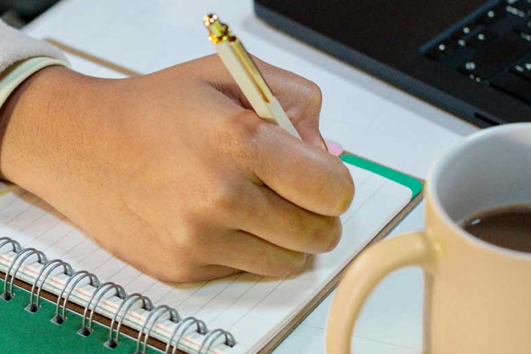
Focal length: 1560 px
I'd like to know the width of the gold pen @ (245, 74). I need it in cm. 1.0 cm
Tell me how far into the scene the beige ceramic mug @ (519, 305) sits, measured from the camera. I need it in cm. 52.1 cm
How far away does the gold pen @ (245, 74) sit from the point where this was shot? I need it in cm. 59.5 cm
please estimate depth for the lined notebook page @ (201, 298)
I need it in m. 0.627 m
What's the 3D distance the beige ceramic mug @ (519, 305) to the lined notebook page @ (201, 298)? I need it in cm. 15.6 cm
